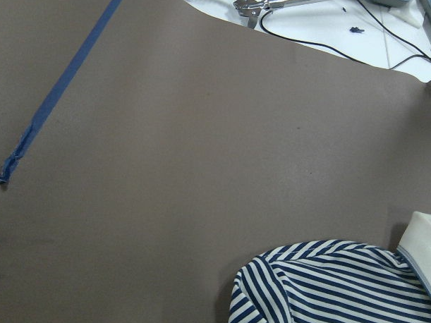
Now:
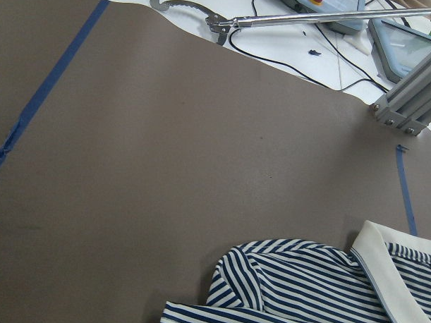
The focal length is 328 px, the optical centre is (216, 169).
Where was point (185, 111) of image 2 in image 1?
[210, 103]
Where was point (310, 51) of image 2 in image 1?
[351, 29]
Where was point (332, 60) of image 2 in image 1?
[378, 36]
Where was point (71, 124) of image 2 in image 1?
[86, 125]
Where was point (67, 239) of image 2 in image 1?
[81, 252]
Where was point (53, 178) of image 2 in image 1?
[66, 184]
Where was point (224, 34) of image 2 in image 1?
[254, 18]
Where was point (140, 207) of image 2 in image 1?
[161, 214]
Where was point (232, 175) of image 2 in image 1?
[265, 173]
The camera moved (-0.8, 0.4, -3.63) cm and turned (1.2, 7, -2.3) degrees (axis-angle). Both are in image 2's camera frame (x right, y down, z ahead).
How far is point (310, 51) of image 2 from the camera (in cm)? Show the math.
Match in image 1: (351, 29)
Lens distortion: small
With the camera's turn undone = (351, 29) rotated by (-1.2, -7, 2.3) degrees = (310, 47)
Shift in y = 47 - 51 = -4 px, too small to triangulate
Depth ≈ 68.1 cm
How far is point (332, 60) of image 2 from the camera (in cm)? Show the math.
Match in image 1: (378, 36)
Lens distortion: small
With the camera's turn undone = (378, 36) rotated by (-1.2, -7, 2.3) degrees = (334, 56)
Shift in y = 56 - 60 = -4 px, too small to triangulate
Depth ≈ 69.3 cm
